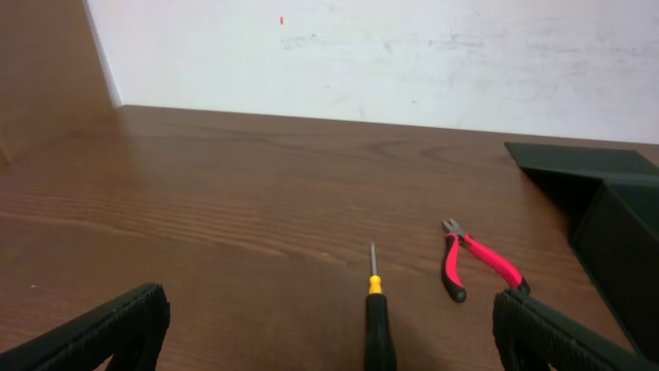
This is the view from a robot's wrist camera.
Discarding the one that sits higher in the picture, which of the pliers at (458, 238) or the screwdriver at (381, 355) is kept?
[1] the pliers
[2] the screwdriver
[2]
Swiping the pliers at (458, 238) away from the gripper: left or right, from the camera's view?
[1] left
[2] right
[2]
